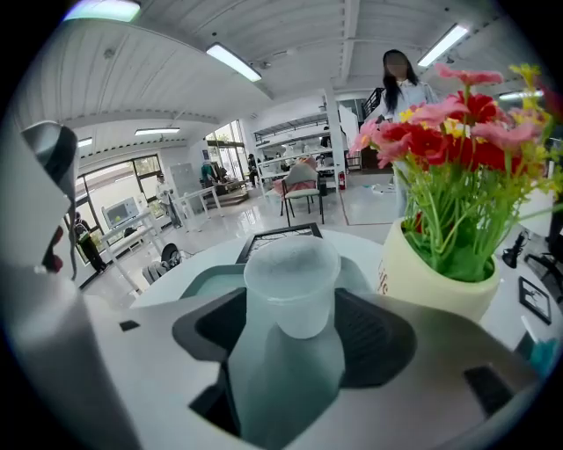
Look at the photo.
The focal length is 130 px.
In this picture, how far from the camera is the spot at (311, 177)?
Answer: Approximately 1.79 meters.
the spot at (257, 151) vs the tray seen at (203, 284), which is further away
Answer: The spot at (257, 151).
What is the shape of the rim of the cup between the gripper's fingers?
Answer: The rim of the cup is round.
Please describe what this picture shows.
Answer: A gripper is positioned around a translucent cup on a white table, beside a pot of flowers, in a bright workshop-like room with people in the background.
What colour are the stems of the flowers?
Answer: Green
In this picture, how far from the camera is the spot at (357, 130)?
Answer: Approximately 4.06 meters.
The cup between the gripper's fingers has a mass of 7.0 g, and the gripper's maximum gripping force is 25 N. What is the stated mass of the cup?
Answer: 7.0 g
